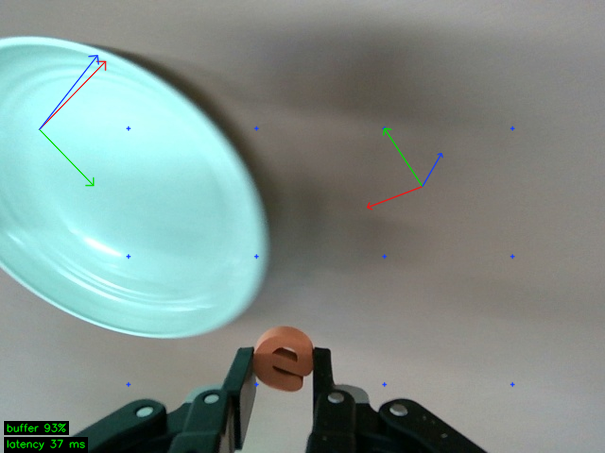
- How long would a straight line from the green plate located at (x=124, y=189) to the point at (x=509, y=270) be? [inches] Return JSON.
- {"value_in": 9.6}
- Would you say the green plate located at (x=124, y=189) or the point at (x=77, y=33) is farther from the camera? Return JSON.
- {"value": "green plate located at (x=124, y=189)"}
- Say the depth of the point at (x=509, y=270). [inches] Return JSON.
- {"value_in": 8.9}
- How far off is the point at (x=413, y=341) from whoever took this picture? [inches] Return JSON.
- {"value_in": 10.6}
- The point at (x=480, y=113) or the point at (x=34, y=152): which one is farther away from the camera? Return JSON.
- {"value": "point at (x=34, y=152)"}
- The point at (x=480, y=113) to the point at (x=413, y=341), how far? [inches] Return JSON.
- {"value_in": 6.6}
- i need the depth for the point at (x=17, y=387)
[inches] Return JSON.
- {"value_in": 15.3}
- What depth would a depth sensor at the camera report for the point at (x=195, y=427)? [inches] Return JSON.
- {"value_in": 3.8}
